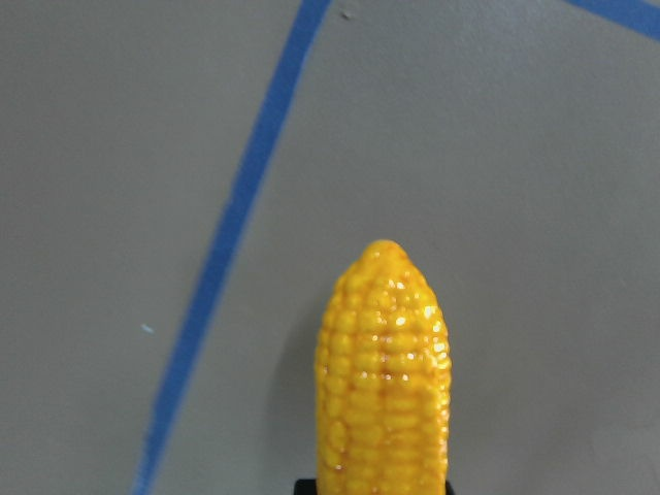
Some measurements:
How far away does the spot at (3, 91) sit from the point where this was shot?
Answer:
Approx. 17.9 cm
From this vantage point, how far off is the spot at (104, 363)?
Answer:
Approx. 18.9 cm
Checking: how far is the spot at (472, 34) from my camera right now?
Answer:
Approx. 17.0 cm
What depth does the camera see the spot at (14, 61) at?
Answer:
Approx. 17.8 cm
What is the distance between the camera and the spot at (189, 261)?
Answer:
Approx. 18.3 cm
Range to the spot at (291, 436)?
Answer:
Approx. 18.8 cm
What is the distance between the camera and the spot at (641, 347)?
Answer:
Approx. 17.9 cm
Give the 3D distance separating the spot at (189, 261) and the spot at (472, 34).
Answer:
Approx. 13.4 cm
